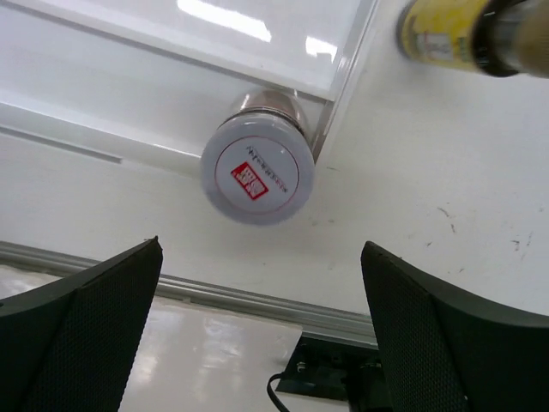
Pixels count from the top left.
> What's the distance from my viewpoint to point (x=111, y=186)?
29.8cm.
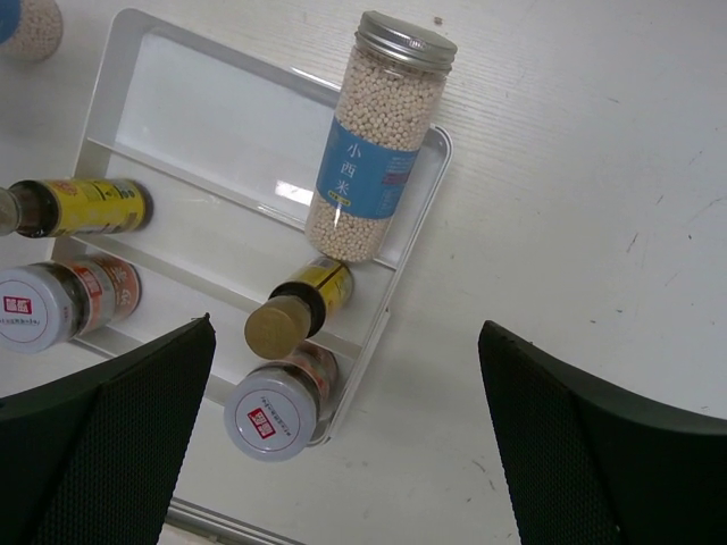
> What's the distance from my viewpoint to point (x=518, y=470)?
11.1cm.
